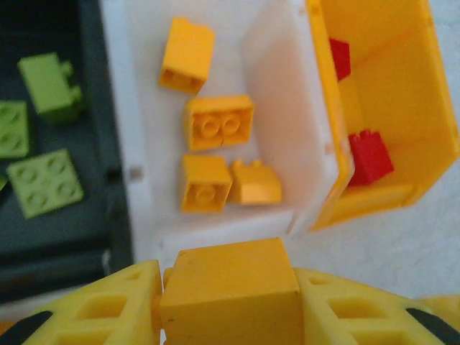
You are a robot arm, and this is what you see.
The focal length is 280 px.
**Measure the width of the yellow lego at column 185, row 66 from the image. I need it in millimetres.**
31 mm

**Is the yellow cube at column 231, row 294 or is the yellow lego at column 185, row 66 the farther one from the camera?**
The yellow lego

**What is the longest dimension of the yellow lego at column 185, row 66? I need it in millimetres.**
47 mm

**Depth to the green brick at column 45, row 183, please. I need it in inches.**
6.5 in

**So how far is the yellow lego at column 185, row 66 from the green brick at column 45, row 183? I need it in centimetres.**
11.5 cm

